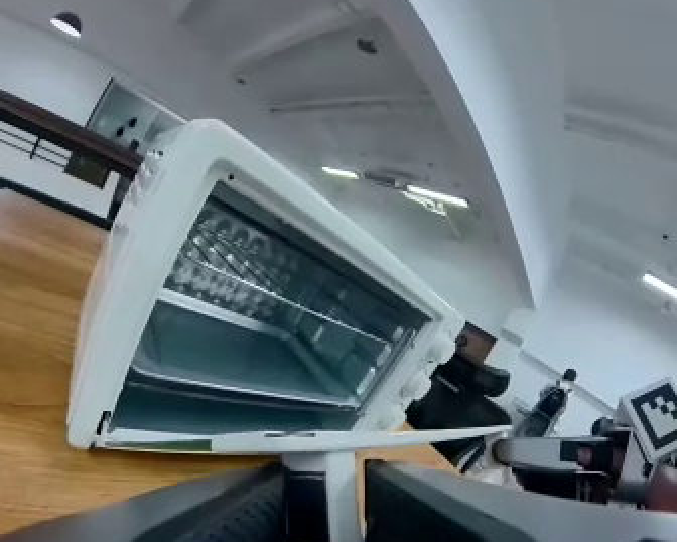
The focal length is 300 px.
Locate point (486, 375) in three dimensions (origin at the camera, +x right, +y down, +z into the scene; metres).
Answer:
(0.489, 0.332, 0.909)

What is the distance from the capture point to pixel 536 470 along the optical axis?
8.21 inches

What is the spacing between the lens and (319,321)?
1.695 feet

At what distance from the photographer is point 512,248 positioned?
3.111 metres

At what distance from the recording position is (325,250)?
25.9 cm

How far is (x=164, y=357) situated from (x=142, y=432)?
0.235 feet

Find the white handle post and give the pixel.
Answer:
(349,520)

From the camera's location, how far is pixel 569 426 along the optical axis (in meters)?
3.532

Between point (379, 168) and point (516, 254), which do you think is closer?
point (516, 254)

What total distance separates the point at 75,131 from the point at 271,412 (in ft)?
3.178

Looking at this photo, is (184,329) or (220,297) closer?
(184,329)

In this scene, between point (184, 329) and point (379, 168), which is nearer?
point (184, 329)

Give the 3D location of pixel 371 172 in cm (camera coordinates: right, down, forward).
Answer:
(64.5, -191.4, 584.2)

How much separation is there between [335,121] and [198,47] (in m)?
2.716

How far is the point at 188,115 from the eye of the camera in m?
4.925

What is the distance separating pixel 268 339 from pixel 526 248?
3423mm

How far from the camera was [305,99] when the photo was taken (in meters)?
5.115

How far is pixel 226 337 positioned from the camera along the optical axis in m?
0.399
